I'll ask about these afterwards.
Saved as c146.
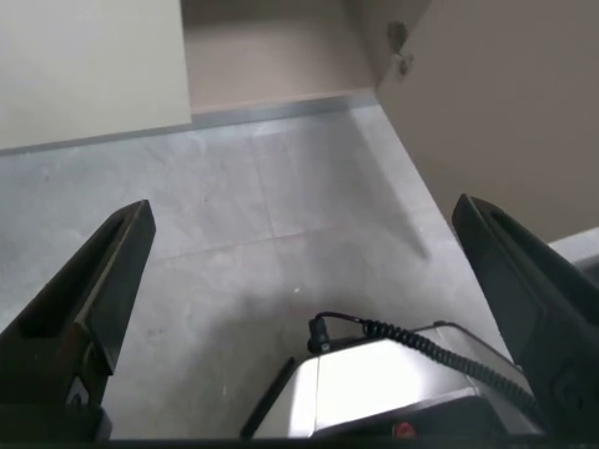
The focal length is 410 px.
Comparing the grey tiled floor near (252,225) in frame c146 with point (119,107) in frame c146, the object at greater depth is the grey tiled floor near (252,225) in frame c146.
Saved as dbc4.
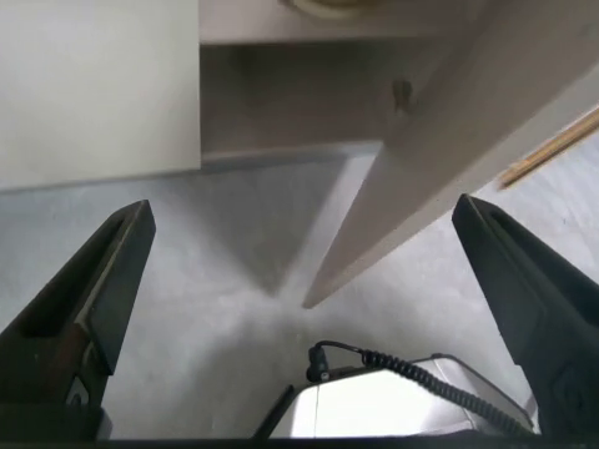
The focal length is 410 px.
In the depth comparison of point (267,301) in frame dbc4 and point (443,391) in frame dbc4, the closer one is point (443,391) in frame dbc4.
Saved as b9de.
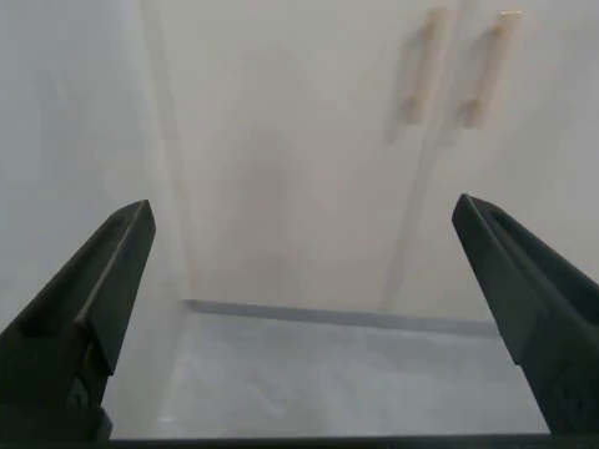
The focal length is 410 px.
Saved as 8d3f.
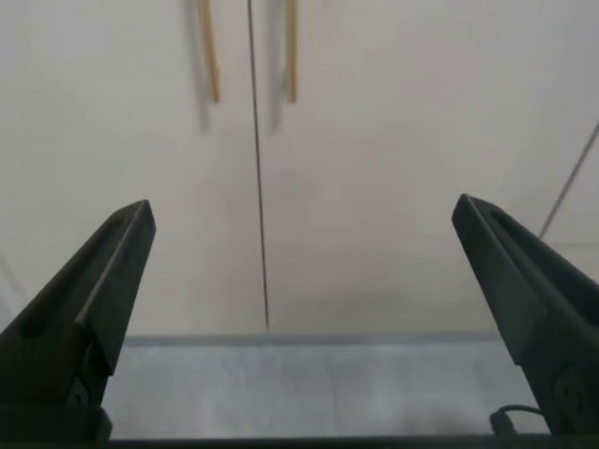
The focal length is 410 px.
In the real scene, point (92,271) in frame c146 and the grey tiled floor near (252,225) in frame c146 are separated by 68.7 centimetres, point to point.
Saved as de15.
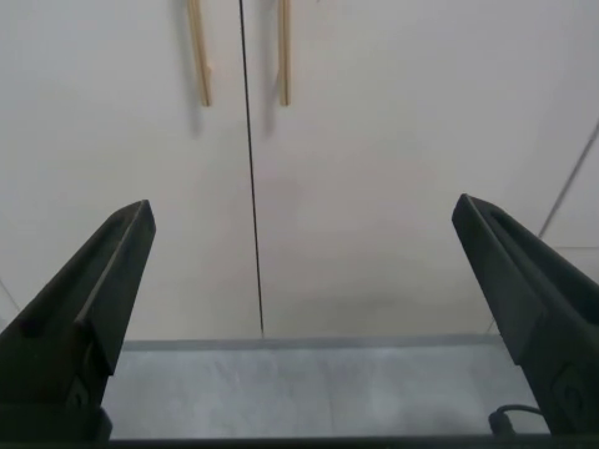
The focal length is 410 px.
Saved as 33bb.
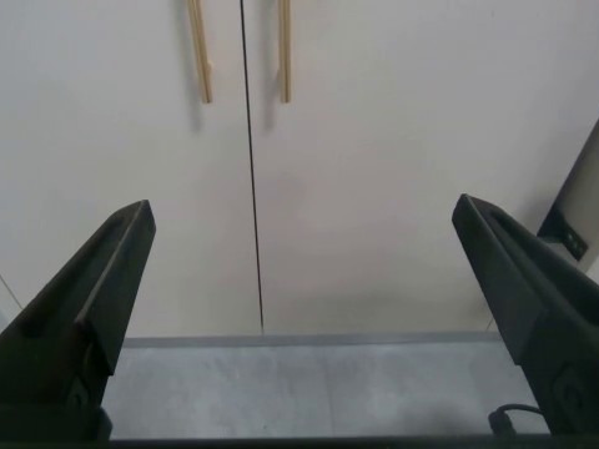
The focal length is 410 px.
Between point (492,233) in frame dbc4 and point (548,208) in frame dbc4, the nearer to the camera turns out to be point (492,233) in frame dbc4.
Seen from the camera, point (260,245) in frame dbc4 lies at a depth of 79.9 centimetres.
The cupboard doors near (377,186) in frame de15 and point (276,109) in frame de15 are 14.9 centimetres apart.
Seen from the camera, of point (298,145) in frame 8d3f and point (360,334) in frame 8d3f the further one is point (360,334) in frame 8d3f.
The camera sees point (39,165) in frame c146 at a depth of 71.5 centimetres.
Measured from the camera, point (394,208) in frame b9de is 64.1 centimetres away.
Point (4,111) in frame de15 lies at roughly 37.3 centimetres from the camera.
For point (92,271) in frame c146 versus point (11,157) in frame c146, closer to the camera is point (92,271) in frame c146.
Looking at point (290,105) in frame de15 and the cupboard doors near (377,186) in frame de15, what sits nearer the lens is point (290,105) in frame de15.
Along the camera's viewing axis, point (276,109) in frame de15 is 39.5 centimetres out.
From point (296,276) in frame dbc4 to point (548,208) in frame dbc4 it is 65.6 centimetres.
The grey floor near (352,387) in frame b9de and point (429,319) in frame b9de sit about 21.9 centimetres from each other.
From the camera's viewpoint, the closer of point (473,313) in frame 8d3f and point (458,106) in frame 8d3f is point (458,106) in frame 8d3f.
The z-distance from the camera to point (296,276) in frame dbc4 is 80.3 centimetres.
